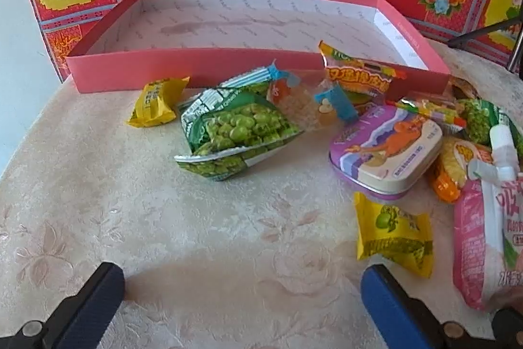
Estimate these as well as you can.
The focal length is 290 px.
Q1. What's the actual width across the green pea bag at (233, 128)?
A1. 0.052 m

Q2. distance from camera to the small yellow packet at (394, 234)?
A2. 0.106 m

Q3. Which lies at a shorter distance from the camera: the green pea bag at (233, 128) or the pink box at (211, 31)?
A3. The green pea bag

